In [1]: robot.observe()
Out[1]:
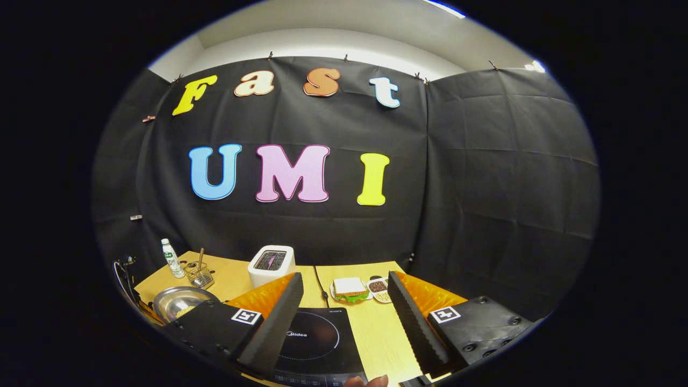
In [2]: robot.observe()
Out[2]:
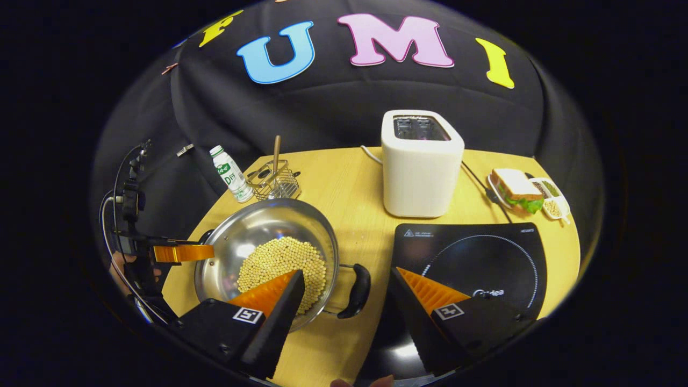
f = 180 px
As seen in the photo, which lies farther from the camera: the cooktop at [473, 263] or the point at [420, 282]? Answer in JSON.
{"estimate": "cooktop at [473, 263]"}
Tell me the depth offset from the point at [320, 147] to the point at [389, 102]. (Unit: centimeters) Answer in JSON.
{"estimate_cm": -19.2}
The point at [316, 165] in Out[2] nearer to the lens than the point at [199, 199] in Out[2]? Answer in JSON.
{"estimate": true}
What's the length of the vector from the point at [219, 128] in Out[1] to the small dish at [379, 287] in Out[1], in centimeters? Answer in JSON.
{"estimate_cm": 116.3}
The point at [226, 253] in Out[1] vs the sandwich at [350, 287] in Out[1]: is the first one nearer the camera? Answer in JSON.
{"estimate": false}
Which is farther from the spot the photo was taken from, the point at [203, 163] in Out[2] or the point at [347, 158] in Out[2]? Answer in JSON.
{"estimate": "point at [203, 163] in Out[2]"}
